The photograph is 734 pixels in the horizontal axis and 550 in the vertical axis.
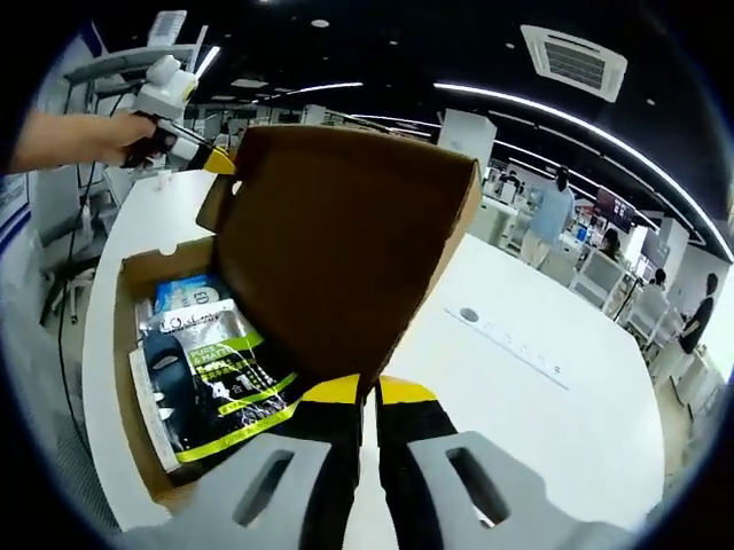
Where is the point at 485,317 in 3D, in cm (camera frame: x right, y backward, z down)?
(22.8, -42.4, 9.1)

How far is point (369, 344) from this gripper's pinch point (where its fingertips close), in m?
0.02

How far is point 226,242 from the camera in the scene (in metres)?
0.27

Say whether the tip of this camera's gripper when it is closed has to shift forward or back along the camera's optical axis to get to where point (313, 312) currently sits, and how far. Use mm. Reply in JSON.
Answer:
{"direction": "forward", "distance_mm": 47}

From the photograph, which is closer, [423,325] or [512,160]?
[423,325]

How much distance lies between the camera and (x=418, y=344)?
33.2cm

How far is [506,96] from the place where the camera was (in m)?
2.57

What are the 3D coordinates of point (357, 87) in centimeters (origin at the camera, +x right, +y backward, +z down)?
(-25.6, -449.8, -432.8)

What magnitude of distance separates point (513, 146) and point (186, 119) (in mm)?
8437

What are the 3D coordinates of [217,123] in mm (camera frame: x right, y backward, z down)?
(-4011, -4606, -3944)

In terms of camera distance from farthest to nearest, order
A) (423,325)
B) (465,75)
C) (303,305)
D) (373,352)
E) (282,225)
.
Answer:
(465,75)
(423,325)
(282,225)
(303,305)
(373,352)

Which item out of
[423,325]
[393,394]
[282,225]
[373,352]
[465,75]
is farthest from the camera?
[465,75]

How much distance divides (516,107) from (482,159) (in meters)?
1.67

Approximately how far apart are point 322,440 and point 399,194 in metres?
0.13

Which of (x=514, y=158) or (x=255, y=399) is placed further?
(x=514, y=158)

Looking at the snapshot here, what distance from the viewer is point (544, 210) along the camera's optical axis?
1.94 m

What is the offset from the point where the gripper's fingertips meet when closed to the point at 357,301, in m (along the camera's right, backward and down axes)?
(-0.018, -0.026, -0.036)

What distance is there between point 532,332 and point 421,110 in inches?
248.12

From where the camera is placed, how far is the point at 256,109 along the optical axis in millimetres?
5028

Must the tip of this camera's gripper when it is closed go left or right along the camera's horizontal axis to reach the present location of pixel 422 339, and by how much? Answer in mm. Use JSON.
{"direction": "right", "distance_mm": 69}

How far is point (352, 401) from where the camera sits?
85mm

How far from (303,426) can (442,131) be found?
6129 millimetres

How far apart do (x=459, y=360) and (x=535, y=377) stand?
0.15 m

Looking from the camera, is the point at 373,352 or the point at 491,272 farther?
the point at 491,272

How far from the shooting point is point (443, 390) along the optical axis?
0.27 m

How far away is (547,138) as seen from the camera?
3637 millimetres

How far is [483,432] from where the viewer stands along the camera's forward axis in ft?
0.69
